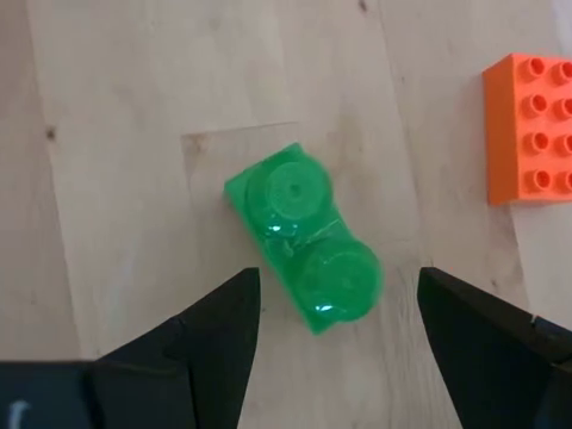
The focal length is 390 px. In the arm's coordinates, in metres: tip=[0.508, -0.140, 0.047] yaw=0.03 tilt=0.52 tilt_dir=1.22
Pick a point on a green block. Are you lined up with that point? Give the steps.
Green block: at (325, 263)
Where the gripper would land: (328, 280)
Error right in the picture: about -0.001 m
Error up in the picture: about 0.005 m
Picture right, in the arm's axes = (cos(yaw), sin(yaw)) = (cos(0.03), sin(0.03)) = (1.000, 0.030)
Picture up, in the arm's axes = (-sin(yaw), cos(yaw)) = (-0.030, 1.000)
Move = error right * picture right + error up * picture up = -0.001 * (1.000, 0.030) + 0.005 * (-0.030, 1.000) = (-0.001, 0.005) m
Goal = tip + move = (0.508, -0.140) + (-0.001, 0.005) = (0.507, -0.135) m
Distance to move = sqrt((-0.001)^2 + 0.005^2) = 0.005 m
Lined up (within 0.02 m)? 0.005 < 0.02, so yes
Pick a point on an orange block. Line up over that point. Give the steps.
Orange block: at (529, 81)
Where the gripper would land: (328, 280)
Error right in the picture: about 0.091 m
Error up in the picture: about 0.080 m
Picture right, in the arm's axes = (cos(yaw), sin(yaw)) = (cos(0.03), sin(0.03)) = (1.000, 0.030)
Picture up, in the arm's axes = (-sin(yaw), cos(yaw)) = (-0.030, 1.000)
Move = error right * picture right + error up * picture up = 0.091 * (1.000, 0.030) + 0.080 * (-0.030, 1.000) = (0.089, 0.083) m
Goal = tip + move = (0.508, -0.140) + (0.089, 0.083) = (0.597, -0.057) m
Distance to move = sqrt(0.089^2 + 0.083^2) = 0.122 m
Lined up before the move (within 0.02 m)? 0.122 >= 0.02, so no
